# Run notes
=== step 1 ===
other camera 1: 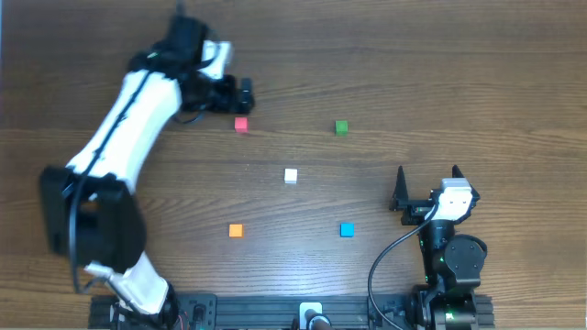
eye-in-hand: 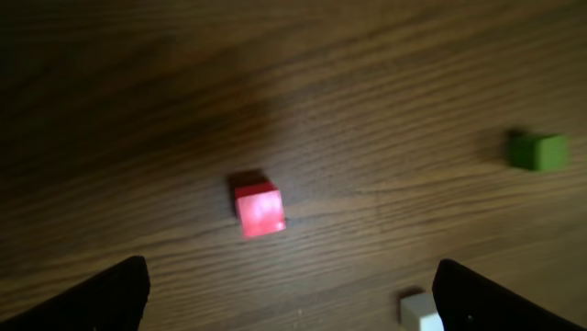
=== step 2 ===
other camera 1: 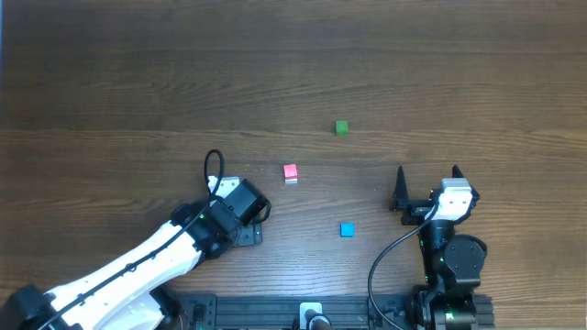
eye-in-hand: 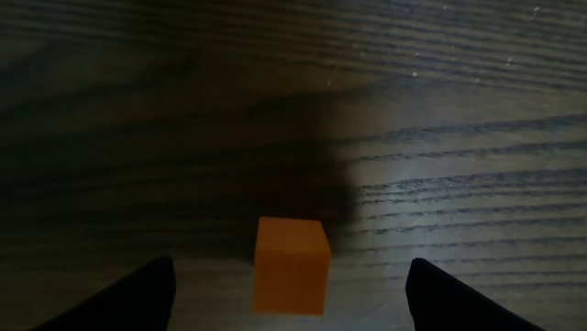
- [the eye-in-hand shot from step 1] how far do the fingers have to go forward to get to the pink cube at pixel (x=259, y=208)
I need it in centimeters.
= 7.8
